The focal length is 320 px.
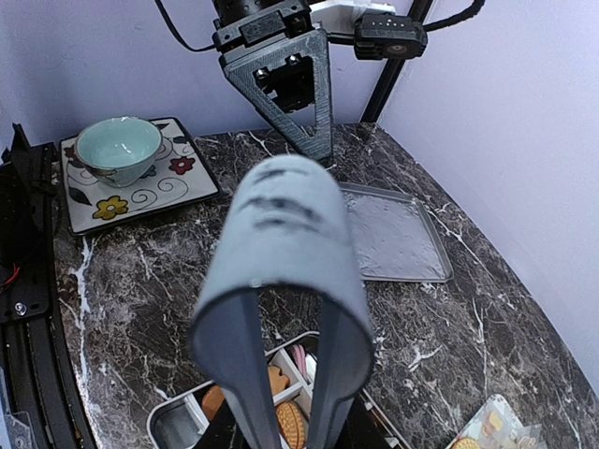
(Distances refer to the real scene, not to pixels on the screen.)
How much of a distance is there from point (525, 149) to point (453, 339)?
388mm

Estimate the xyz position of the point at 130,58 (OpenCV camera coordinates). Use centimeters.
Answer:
(-24.9, -25.8, 40.8)

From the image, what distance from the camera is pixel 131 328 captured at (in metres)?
0.290

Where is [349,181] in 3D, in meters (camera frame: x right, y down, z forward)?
(0.103, -0.076, 0.555)

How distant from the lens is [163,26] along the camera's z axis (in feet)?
1.306

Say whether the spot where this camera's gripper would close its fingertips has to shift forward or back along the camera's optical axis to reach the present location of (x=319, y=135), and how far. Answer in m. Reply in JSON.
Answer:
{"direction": "forward", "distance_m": 0.095}

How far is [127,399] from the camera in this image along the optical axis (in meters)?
0.243

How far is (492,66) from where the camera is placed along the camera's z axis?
0.494 metres

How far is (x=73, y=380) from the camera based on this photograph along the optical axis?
0.234m

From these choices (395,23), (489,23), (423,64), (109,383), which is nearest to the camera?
(395,23)

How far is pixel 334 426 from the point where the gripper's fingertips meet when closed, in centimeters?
3.5

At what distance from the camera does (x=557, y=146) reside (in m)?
0.429

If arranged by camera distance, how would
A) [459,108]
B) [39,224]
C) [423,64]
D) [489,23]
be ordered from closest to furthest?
[39,224] < [489,23] < [459,108] < [423,64]

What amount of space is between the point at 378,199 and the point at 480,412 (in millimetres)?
374

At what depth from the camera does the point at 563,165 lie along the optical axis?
0.426 metres

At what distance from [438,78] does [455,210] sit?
0.964 feet

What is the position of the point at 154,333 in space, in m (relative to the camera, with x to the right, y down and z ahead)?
(-0.139, 0.111, 0.295)

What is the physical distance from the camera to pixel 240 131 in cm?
63.0

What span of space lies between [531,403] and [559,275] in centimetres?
26.6

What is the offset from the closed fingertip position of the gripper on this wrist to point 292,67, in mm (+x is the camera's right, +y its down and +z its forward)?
(1, -147, 84)

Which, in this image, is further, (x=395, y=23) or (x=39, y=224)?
(x=39, y=224)

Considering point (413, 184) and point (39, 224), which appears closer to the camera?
point (39, 224)

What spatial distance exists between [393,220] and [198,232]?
1.020 feet

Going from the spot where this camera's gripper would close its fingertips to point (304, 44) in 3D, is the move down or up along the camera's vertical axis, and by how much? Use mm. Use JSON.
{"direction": "up", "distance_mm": 158}

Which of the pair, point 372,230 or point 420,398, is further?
point 372,230

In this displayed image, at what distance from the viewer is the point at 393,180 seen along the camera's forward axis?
1.972ft

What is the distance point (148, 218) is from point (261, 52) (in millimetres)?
289
